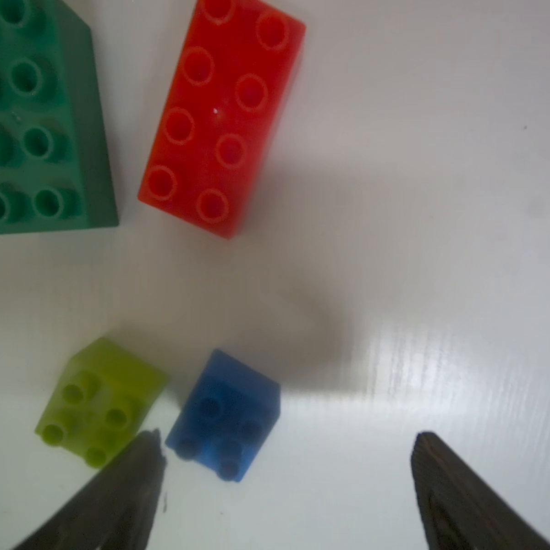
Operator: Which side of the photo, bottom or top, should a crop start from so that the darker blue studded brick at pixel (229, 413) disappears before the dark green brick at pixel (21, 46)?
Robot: Bottom
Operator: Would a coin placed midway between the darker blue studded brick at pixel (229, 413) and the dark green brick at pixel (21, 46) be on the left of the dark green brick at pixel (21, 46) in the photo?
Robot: No
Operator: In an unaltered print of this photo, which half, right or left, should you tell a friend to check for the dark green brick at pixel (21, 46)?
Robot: Left
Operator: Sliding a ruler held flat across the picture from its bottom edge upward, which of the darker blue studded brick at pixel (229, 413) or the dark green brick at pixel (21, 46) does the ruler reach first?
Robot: The darker blue studded brick
